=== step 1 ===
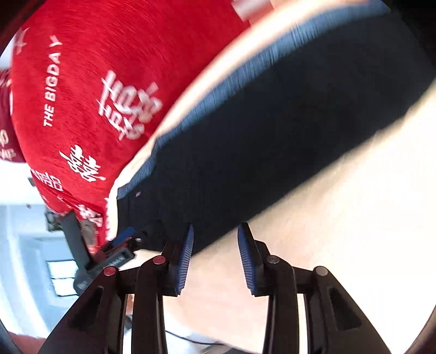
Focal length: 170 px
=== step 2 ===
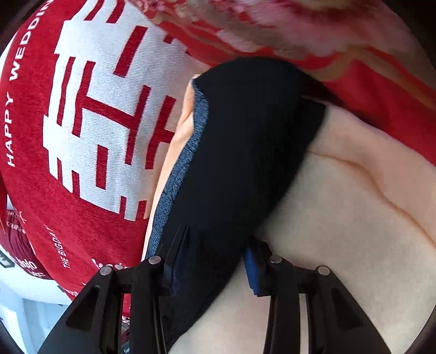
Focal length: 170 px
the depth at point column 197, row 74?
Approximately 0.203 m.
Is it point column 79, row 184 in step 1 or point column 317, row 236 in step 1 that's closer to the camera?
Point column 317, row 236 in step 1.
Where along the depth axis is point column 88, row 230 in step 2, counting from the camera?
Approximately 0.288 m.
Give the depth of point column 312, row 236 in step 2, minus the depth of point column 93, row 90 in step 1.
-0.155 m.
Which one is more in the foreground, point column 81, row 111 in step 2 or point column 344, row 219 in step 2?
Point column 344, row 219 in step 2.
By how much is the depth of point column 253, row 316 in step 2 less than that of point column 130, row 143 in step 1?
0.287 m.
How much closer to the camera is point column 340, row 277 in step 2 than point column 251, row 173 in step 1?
0.114 m.
